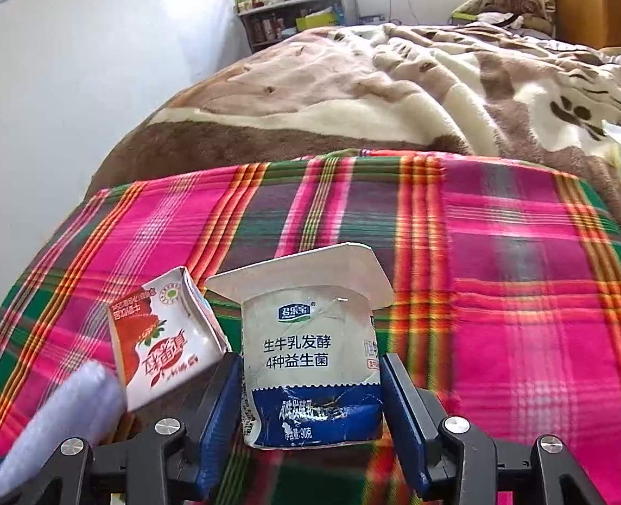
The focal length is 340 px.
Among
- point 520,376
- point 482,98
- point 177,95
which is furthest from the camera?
point 177,95

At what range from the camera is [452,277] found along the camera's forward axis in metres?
0.168

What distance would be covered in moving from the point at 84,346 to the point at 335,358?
188 mm

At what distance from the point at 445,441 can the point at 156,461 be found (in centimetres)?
6.9

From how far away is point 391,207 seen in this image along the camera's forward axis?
21.6 cm

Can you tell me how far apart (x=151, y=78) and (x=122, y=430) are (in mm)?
1585

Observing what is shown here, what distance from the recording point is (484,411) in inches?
4.53

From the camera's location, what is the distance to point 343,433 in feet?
0.291

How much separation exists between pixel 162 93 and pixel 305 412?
1.654 metres

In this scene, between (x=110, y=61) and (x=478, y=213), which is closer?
(x=478, y=213)

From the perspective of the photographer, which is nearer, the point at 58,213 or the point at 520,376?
the point at 520,376

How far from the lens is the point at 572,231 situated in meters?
0.171

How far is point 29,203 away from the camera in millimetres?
844

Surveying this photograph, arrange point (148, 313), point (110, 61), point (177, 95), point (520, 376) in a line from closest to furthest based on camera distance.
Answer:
point (520, 376) → point (148, 313) → point (177, 95) → point (110, 61)

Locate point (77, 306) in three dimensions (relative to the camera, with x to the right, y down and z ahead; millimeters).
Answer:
(-184, 39, 216)

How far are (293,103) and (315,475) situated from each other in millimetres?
542

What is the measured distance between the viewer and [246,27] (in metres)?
1.861

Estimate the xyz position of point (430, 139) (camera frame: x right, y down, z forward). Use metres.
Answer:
(0.150, -0.144, 0.388)

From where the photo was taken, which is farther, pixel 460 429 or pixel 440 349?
pixel 440 349

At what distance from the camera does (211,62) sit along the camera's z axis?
64.39 inches

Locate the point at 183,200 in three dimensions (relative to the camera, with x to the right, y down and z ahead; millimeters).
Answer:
(-112, -48, 279)

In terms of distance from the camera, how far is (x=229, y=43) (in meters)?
1.741

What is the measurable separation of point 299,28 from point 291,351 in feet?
7.393
